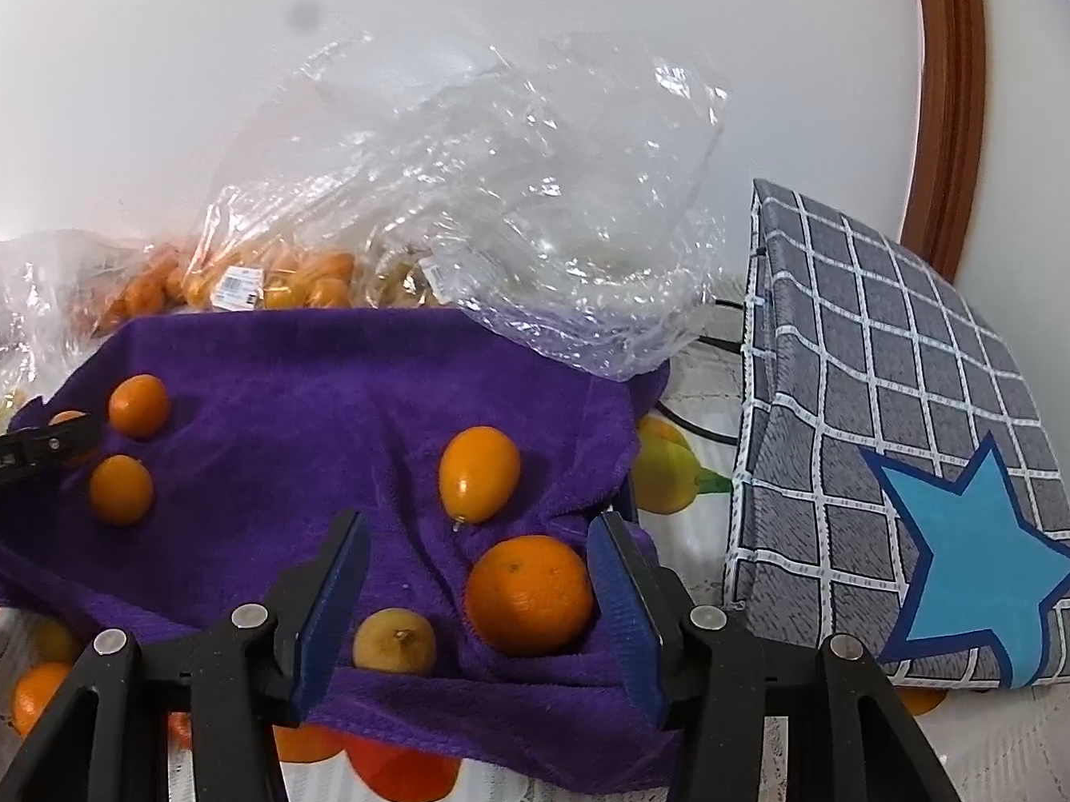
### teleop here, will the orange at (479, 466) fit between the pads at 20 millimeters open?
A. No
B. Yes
A

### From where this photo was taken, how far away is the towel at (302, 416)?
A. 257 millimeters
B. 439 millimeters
A

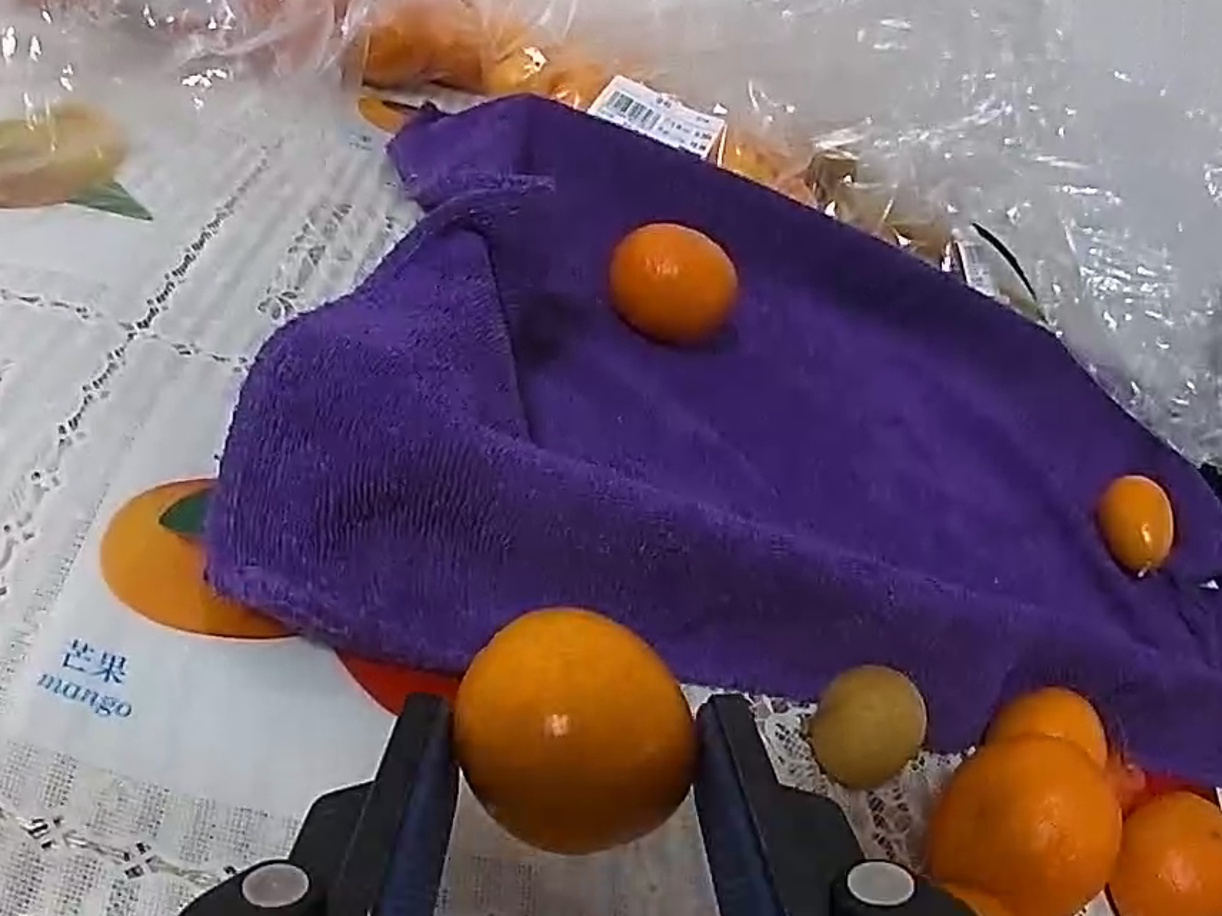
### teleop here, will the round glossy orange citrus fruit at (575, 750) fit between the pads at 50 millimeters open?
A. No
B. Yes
B

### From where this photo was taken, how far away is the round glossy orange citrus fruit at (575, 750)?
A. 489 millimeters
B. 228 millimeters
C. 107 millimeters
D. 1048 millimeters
C

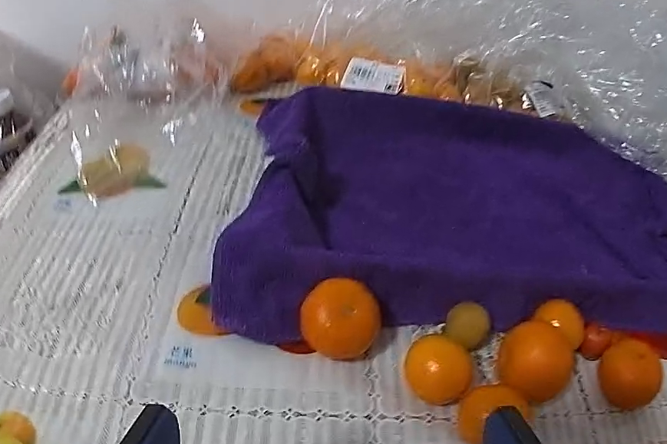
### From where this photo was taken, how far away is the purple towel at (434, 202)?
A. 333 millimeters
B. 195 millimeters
A

